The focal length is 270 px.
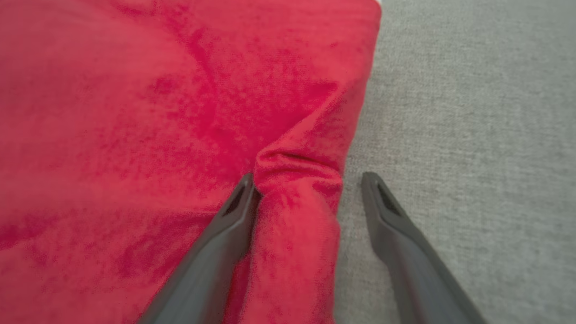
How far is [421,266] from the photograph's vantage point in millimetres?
66

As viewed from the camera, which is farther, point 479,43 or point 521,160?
point 479,43

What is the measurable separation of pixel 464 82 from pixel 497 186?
5.5 cm

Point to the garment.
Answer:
[143, 100]

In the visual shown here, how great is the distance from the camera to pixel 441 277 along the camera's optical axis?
63 millimetres

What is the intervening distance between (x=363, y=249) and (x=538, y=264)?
5.2 centimetres

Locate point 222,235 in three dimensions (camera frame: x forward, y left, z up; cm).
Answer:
(7.8, 1.9, -2.1)

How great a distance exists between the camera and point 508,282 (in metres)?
0.07

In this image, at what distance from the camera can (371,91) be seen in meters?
0.12

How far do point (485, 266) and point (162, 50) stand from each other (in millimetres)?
145

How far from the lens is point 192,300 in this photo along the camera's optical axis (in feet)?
0.20

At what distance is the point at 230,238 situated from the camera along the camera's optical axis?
7.8 centimetres

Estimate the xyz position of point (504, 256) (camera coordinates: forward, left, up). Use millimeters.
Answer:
(77, -66, -29)

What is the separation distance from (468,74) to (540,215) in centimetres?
7.0

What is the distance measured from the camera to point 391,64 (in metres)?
0.13

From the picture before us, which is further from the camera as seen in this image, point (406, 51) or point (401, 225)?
point (406, 51)

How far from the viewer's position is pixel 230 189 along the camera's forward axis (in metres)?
0.10

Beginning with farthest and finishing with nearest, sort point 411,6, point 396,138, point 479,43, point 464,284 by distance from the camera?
point 411,6, point 479,43, point 396,138, point 464,284
